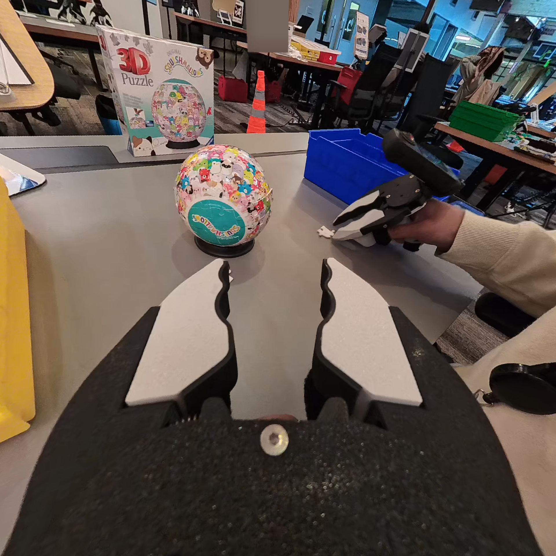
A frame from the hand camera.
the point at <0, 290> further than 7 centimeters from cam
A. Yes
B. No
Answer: A
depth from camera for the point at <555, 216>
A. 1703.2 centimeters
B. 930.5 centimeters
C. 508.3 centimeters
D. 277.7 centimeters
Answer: D
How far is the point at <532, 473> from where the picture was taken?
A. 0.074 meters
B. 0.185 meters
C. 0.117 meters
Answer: B
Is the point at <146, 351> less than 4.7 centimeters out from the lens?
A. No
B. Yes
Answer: A
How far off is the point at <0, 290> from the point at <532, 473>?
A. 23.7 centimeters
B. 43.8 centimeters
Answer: B
